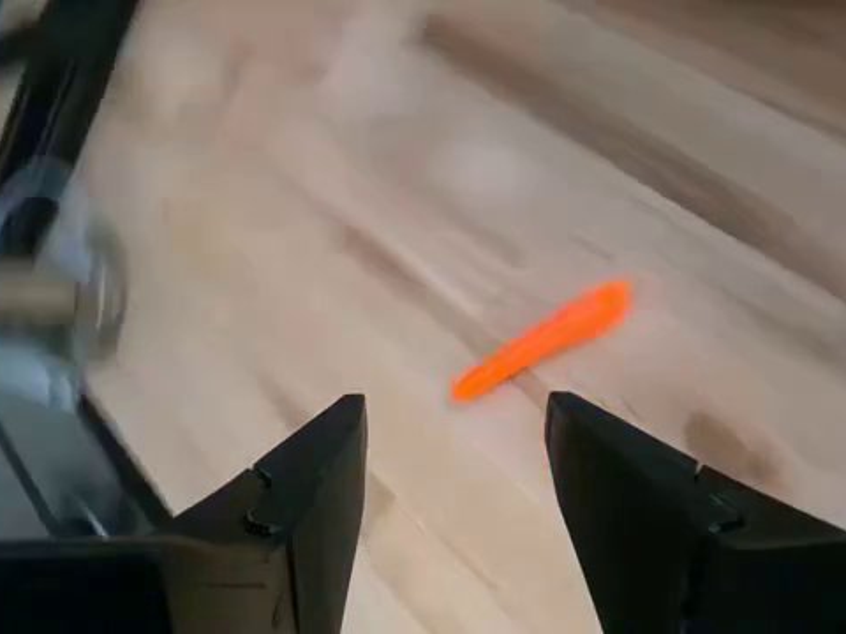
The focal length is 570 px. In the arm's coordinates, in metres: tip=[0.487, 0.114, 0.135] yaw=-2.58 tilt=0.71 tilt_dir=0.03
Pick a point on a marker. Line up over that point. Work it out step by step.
Marker: at (543, 340)
Where the gripper would land: (642, 360)
Offset right in the image: about -0.038 m
Offset up in the image: about 0.006 m
Image right, in the arm's axes = (cos(yaw), sin(yaw)) = (cos(-2.58), sin(-2.58)) = (-0.846, -0.533)
Image up, in the arm's axes = (-sin(yaw), cos(yaw)) = (0.533, -0.846)
Move = offset right * image right + offset up * image up = -0.038 * (-0.846, -0.533) + 0.006 * (0.533, -0.846) = (0.035, 0.015) m
New position = tip + move = (0.487, 0.114) + (0.035, 0.015) = (0.522, 0.129) m
Distance to move = sqrt(0.035^2 + 0.015^2) = 0.038 m
Lined up already (within 0.02 m)? 0.038 >= 0.02, so no
